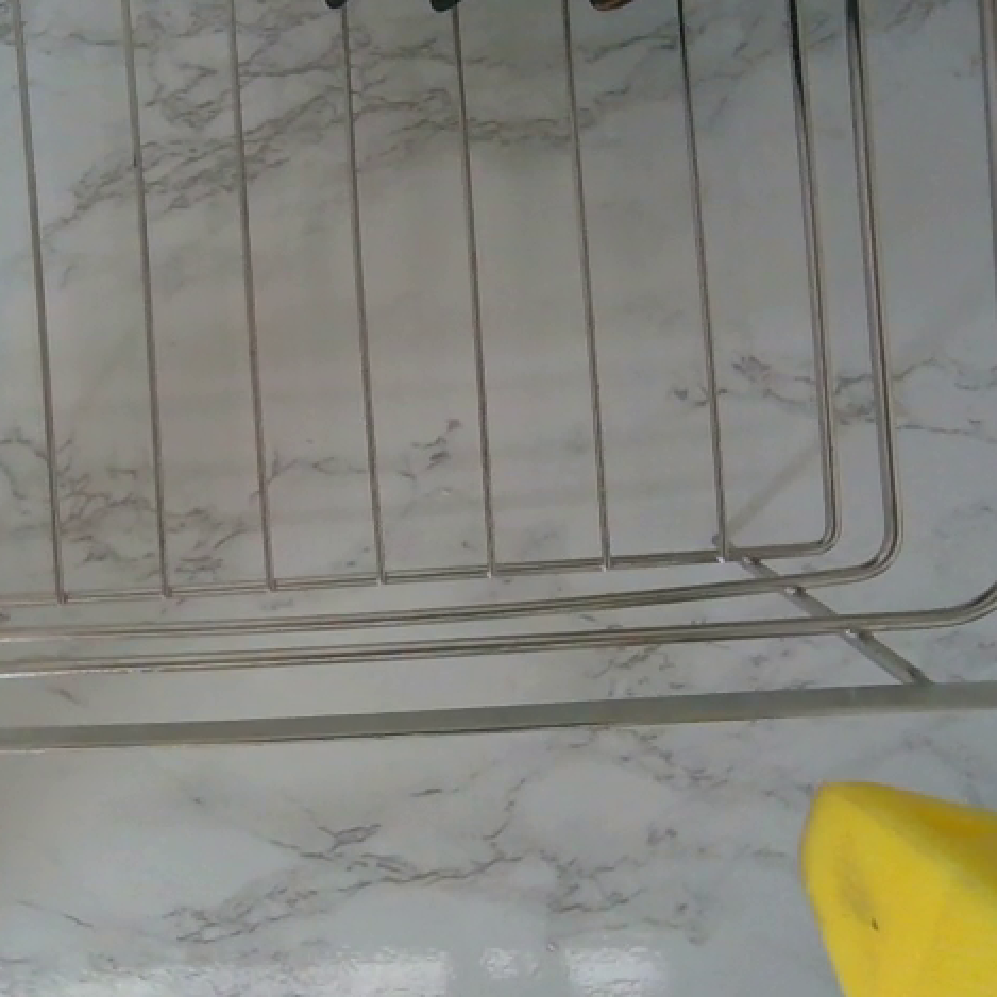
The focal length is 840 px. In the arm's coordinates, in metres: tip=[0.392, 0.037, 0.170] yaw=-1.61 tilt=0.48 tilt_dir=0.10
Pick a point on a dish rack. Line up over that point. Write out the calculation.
Dish rack: at (492, 600)
Spot straight below the gripper: (411, 725)
Gap right in the image: about 0.018 m
Gap up in the image: about 0.014 m
Image right, in the arm's axes = (cos(yaw), sin(yaw)) = (cos(-1.61), sin(-1.61)) = (-0.039, -0.999)
Image up, in the arm's axes = (-sin(yaw), cos(yaw)) = (0.999, -0.039)
Move = gap right * image right + gap up * image up = 0.018 * (-0.039, -0.999) + 0.014 * (0.999, -0.039) = (0.013, -0.019) m
Target = tip + move = (0.392, 0.037) + (0.013, -0.019) = (0.405, 0.018) m
Length of the move = sqrt(0.013^2 + (-0.019)^2) = 0.023 m
Lined up before the move (within 0.02 m)? 0.023 >= 0.02, so no
